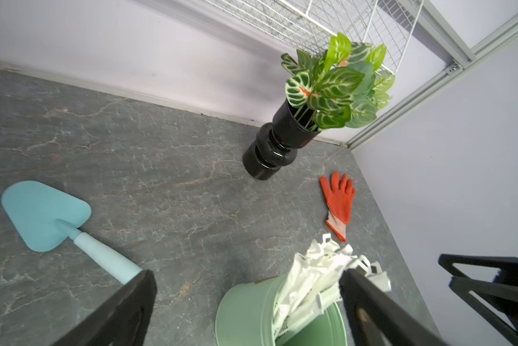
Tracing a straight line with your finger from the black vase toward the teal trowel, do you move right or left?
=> left
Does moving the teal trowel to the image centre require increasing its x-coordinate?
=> yes
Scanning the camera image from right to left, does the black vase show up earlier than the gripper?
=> yes
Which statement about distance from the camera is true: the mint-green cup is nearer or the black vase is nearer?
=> the mint-green cup is nearer
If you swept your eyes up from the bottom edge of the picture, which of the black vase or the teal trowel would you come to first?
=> the teal trowel
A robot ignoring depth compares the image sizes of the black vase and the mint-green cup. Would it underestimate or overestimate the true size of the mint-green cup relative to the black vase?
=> overestimate
